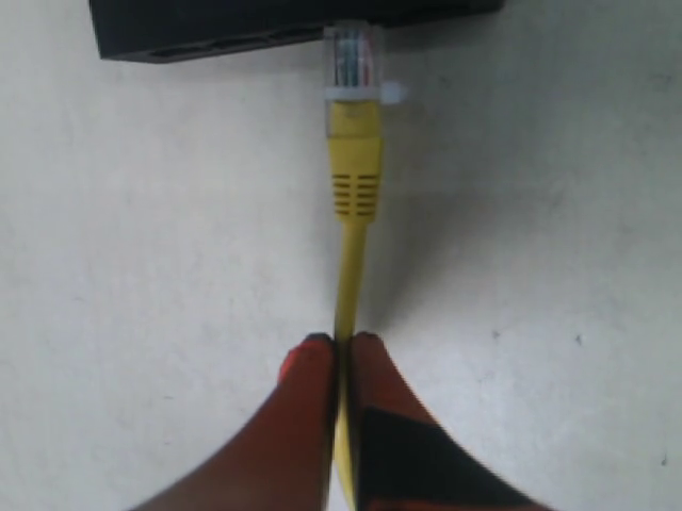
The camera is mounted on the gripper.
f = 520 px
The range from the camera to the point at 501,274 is 5 inches.
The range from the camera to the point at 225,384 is 6 inches.
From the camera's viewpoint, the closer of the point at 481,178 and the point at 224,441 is the point at 481,178.
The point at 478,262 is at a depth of 5 inches.
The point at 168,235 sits 6 inches from the camera.
